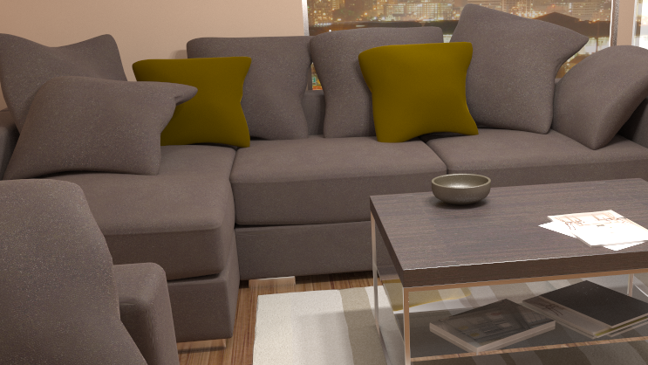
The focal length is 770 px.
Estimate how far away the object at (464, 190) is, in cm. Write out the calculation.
Edge pixels: (431, 189), (490, 189)
Real size ≈ 21.9 cm
Size in pixels = 490 − 431 = 59 px
Distance = focal length × real size / size in pixels = 770 × 21.9 / 59 = 285.8 cm
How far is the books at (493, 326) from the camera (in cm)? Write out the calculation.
Edge pixels: (430, 328), (555, 322)
Real size ≈ 41.0 cm
Size in pixels = √((555 − 430)² + (328 − 322)²) = 125 px
Distance = focal length × real size / size in pixels = 770 × 41.0 / 125 = 252.6 cm
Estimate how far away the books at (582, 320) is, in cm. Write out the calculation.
Edge pixels: (523, 300), (635, 322)
Real size ≈ 39.1 cm
Size in pixels = √((635 − 523)² + (322 − 300)²) = 114 px
Distance = focal length × real size / size in pixels = 770 × 39.1 / 114 = 264.1 cm
